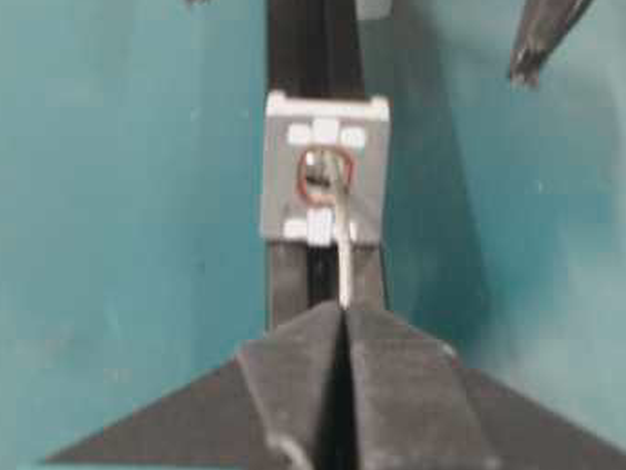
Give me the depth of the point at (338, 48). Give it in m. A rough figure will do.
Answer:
0.23 m from the camera.
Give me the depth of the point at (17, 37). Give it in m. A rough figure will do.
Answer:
0.30 m from the camera.
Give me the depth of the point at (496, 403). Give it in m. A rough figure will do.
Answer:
0.10 m from the camera.
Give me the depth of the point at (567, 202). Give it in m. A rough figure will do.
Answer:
0.26 m from the camera.
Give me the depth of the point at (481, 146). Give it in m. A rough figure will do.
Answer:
0.28 m from the camera.
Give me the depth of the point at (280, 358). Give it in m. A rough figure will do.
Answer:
0.12 m from the camera.
